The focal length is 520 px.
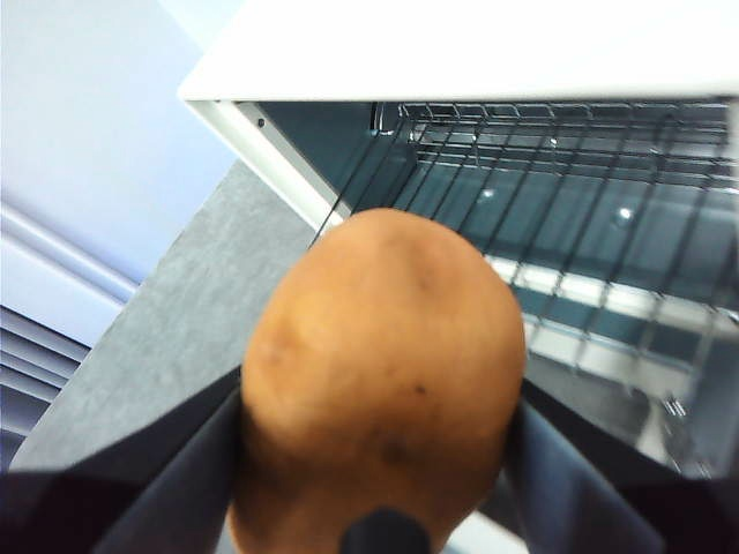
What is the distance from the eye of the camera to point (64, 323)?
3.732 ft

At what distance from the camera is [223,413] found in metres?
0.10

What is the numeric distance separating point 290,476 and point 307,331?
0.087 ft

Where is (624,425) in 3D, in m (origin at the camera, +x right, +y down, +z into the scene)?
(0.126, 0.077, 0.270)

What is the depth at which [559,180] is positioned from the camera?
0.32 m

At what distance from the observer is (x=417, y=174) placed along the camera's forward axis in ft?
1.26

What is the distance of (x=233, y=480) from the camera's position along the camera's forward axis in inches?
4.44

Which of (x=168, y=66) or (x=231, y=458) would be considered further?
(x=168, y=66)

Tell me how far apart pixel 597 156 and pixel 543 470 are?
10.07 inches

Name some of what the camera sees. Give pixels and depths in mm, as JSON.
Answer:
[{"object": "potato", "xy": [386, 368], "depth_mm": 88}]

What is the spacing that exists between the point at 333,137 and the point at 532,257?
6.43 inches

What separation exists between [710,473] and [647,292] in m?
0.09

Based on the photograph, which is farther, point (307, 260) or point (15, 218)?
point (15, 218)

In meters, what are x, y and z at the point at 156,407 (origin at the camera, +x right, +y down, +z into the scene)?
(-0.199, 0.119, 0.468)

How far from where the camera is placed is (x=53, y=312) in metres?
1.11

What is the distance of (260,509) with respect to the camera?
3.90 inches

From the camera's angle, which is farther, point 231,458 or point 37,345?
point 37,345

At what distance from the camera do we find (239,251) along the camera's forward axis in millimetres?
524
